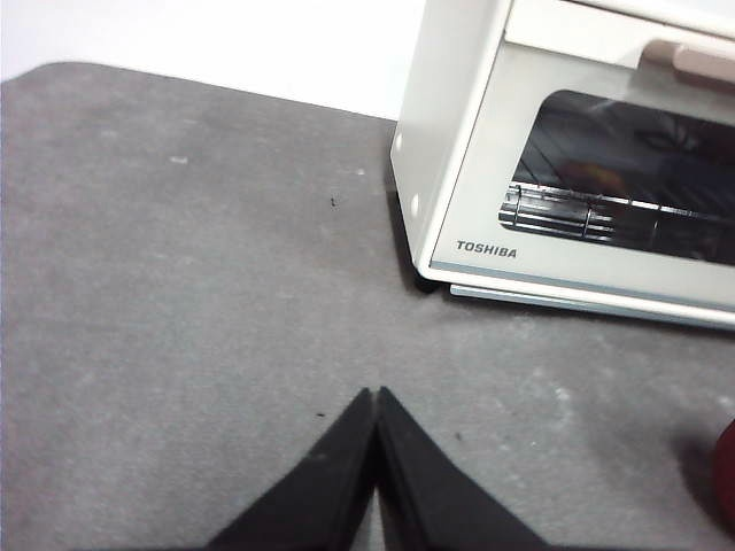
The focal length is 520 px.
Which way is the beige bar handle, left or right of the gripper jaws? right
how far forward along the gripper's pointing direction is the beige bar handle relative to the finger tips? about 16.7 centimeters
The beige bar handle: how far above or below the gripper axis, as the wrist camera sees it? up 7.8 centimeters
